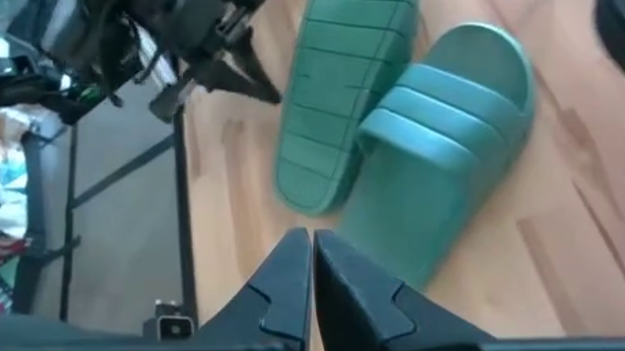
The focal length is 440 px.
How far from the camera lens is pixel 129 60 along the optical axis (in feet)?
1.435

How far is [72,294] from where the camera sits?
2027 mm

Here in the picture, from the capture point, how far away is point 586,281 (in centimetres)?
29.2

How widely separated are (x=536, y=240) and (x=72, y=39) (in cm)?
42.5

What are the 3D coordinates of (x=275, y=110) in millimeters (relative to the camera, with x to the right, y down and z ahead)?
(-42, -74, 500)

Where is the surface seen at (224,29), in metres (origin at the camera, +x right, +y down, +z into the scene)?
(-0.085, -0.141, 0.418)

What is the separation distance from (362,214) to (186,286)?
0.236m

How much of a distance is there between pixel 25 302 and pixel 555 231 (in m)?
2.364

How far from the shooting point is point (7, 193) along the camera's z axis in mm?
2191

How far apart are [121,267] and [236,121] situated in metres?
1.626

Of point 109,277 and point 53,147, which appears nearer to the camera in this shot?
point 109,277

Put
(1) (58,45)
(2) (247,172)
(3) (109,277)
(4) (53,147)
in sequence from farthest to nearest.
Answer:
(4) (53,147)
(3) (109,277)
(2) (247,172)
(1) (58,45)

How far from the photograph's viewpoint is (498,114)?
12.54 inches

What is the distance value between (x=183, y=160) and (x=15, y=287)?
6.539 feet

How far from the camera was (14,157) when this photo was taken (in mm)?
2362

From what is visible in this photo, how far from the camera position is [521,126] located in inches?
13.00

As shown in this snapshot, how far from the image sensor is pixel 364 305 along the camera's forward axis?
6.8cm

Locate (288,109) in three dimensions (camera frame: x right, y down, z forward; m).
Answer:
(-0.023, -0.061, 0.407)

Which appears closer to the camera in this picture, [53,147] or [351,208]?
[351,208]

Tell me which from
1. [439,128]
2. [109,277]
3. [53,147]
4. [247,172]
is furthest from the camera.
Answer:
[53,147]

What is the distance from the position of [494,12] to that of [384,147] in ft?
0.507

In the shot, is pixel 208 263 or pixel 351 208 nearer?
pixel 351 208

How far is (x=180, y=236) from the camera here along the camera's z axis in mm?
520
